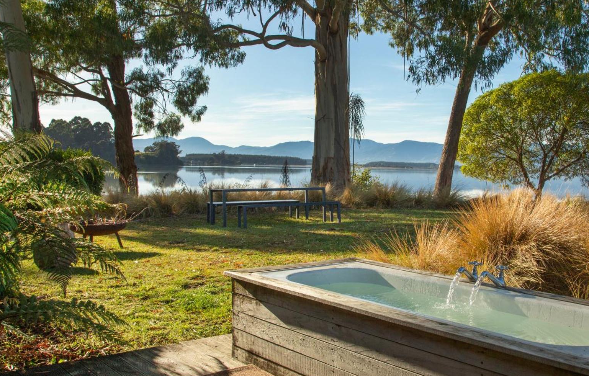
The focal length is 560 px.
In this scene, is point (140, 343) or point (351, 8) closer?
point (140, 343)

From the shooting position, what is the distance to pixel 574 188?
7.96 m

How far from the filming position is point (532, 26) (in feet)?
31.3

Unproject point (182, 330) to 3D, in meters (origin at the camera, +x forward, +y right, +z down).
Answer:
(3.39, -0.66, 0.85)

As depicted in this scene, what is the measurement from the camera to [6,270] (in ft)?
8.06

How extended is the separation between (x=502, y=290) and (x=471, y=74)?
841cm

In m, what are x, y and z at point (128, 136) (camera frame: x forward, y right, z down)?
(12.68, -3.67, -1.14)

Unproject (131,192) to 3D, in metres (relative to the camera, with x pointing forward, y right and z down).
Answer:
(10.70, -3.04, 0.08)

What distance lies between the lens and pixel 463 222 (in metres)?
4.83

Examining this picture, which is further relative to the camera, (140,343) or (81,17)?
(81,17)

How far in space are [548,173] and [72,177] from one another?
11916 millimetres

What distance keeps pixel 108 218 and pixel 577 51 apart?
8.62 meters

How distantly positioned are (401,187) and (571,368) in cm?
973

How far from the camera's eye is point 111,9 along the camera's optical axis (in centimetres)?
1027

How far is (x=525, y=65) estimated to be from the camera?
12.1m

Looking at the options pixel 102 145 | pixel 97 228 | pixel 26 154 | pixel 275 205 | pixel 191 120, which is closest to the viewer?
pixel 26 154

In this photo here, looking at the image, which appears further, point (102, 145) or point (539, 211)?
point (102, 145)

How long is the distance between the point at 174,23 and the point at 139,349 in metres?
8.83

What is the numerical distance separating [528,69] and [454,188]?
10.7 feet

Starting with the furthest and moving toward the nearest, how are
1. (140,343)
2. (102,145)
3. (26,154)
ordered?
1. (102,145)
2. (140,343)
3. (26,154)

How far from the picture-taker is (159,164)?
106 feet

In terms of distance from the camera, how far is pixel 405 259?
4139 millimetres

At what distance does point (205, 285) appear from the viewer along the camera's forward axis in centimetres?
454
